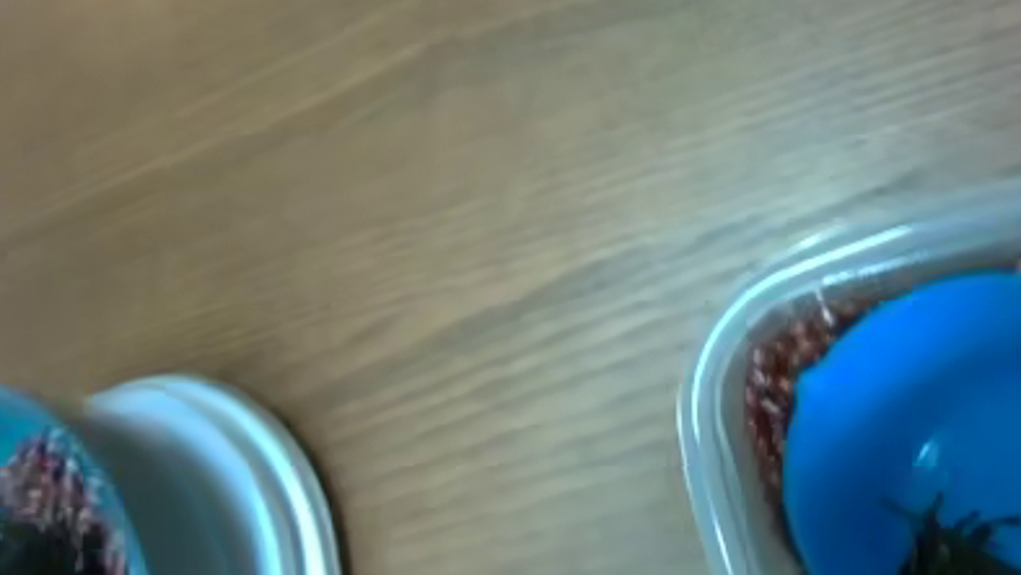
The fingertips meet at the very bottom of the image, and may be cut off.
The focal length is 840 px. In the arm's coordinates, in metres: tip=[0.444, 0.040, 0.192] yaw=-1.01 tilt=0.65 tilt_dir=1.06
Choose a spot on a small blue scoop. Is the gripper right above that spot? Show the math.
Small blue scoop: at (996, 402)
Where the gripper would land: (698, 445)
Error right in the picture ≈ 0.081 m
Error up in the picture ≈ 0.016 m
Picture right, in the arm's axes = (cos(yaw), sin(yaw)) = (cos(-1.01), sin(-1.01)) = (0.532, -0.847)
Picture up, in the arm's axes = (-sin(yaw), cos(yaw)) = (0.847, 0.532)
Move = error right × picture right + error up × picture up = 0.081 × (0.532, -0.847) + 0.016 × (0.847, 0.532) = (0.057, -0.060) m
Target = tip + move = (0.444, 0.040) + (0.057, -0.060) = (0.501, -0.020) m
Length of the move = √(0.057² + (-0.060)²) = 0.083 m
Lined up (within 0.02 m)? 0.083 ≥ 0.02, so no
